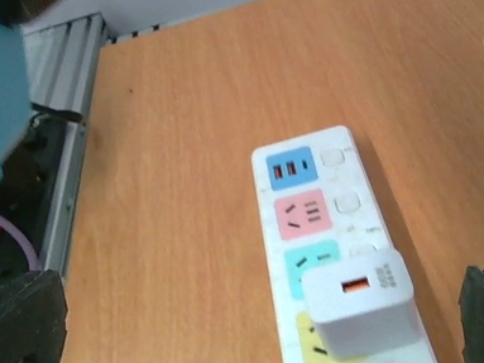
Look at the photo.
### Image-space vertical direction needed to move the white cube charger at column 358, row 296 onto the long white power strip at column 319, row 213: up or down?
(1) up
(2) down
(1)

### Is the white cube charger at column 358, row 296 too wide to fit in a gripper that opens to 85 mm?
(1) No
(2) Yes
(1)

